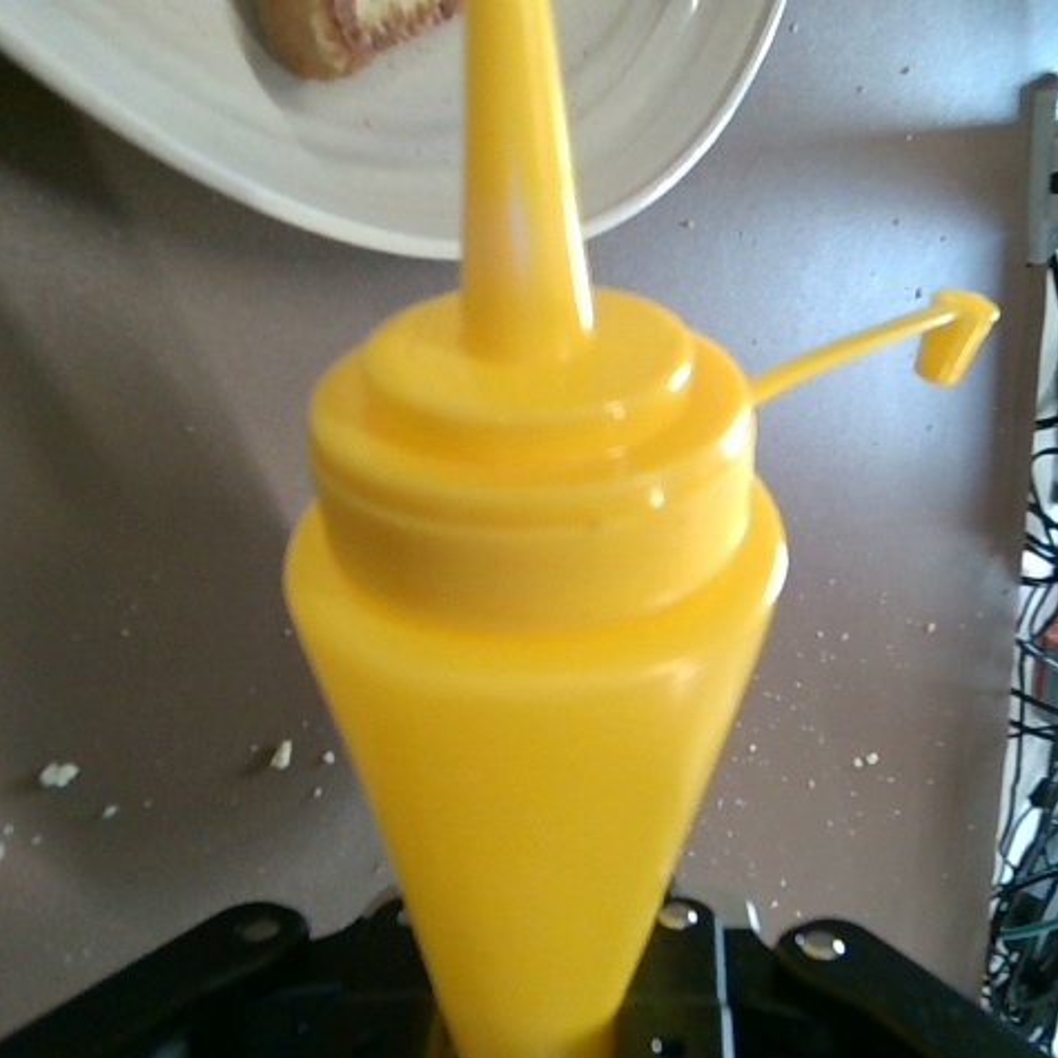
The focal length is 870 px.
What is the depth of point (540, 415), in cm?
6.4
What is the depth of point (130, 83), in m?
0.11
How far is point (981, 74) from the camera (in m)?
0.35
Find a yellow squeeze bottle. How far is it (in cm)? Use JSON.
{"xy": [535, 562], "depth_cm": 6.4}
